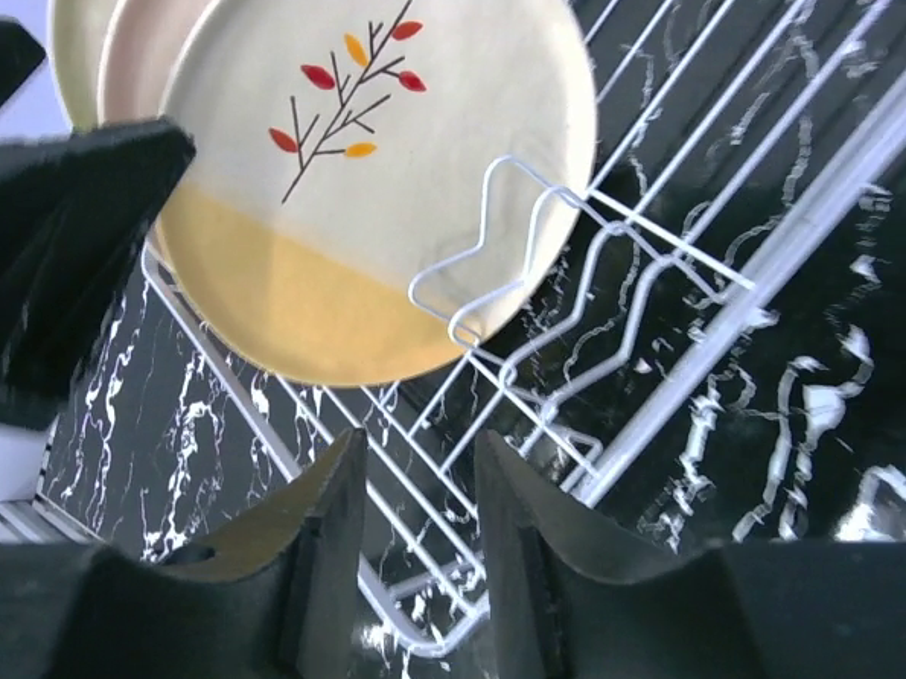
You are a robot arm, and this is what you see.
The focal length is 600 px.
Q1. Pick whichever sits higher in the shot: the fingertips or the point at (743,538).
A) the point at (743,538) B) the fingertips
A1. B) the fingertips

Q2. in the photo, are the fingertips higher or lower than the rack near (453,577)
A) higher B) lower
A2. A) higher

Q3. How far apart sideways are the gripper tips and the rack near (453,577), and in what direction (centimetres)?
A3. 2 centimetres right

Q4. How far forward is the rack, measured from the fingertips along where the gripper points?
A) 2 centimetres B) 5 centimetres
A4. B) 5 centimetres

